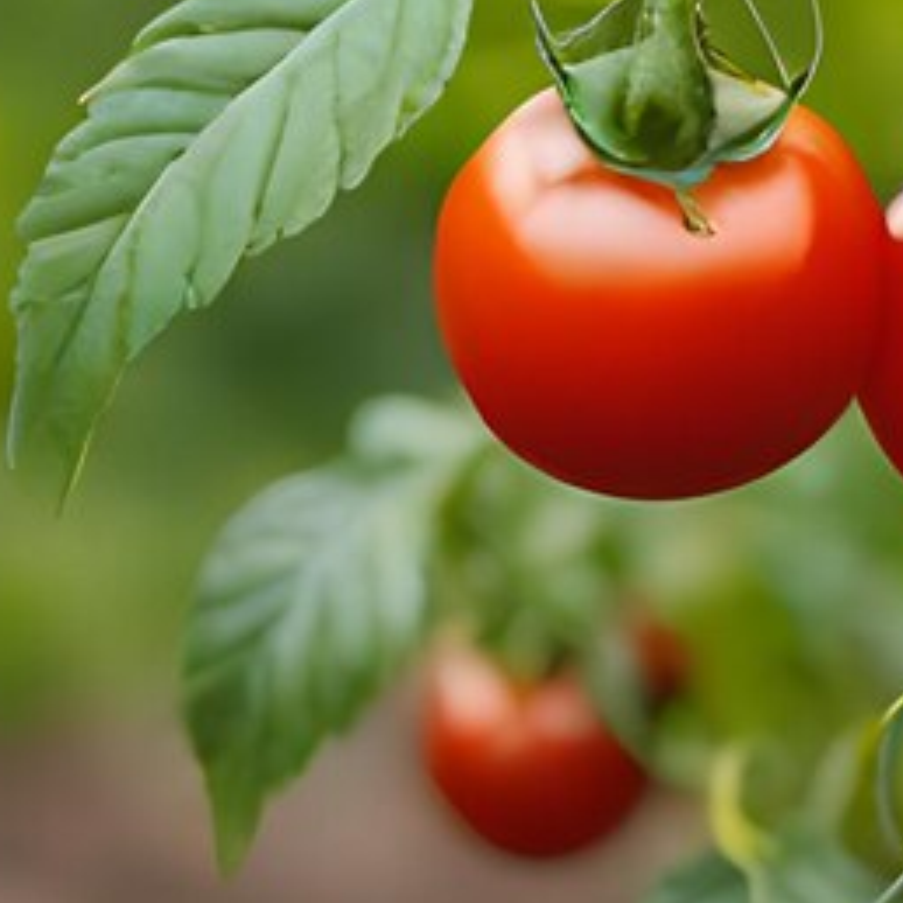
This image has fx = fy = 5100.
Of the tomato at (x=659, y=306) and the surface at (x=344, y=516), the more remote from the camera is the surface at (x=344, y=516).
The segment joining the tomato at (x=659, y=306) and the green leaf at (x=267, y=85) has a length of 5.4 centimetres.
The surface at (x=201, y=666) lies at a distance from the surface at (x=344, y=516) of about 6.5 centimetres.
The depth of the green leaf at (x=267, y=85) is 55.4 centimetres.
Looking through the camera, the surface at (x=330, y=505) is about 90.5 centimetres away.
